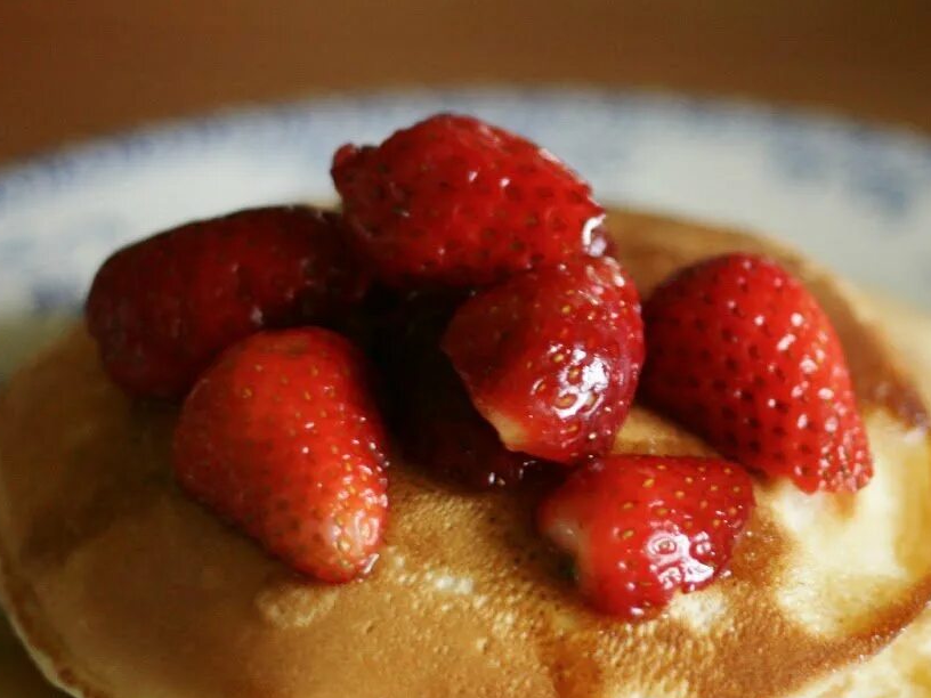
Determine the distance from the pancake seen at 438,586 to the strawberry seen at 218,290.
~4.5 centimetres
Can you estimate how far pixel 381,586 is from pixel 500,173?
They're about 4.9 centimetres apart.
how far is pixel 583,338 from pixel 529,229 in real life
About 1.8 centimetres.
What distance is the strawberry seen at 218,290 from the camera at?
Looks like 30.1 centimetres.
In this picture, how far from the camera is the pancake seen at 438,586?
28.8 centimetres or so.
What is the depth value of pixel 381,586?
28.7 centimetres, roughly.
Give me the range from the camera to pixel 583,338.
The camera is 28.7 centimetres from pixel 583,338.
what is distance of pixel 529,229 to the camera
Pixel 529,229 sits about 29.8 centimetres away.
